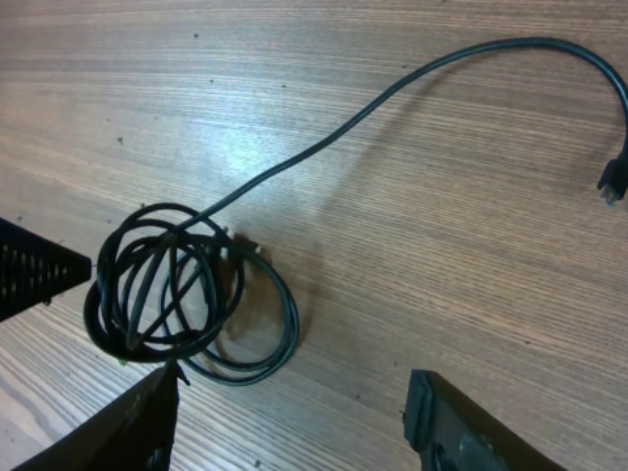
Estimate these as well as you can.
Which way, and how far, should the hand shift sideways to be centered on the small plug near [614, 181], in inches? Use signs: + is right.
7.3
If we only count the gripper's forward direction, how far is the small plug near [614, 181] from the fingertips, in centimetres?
16.9
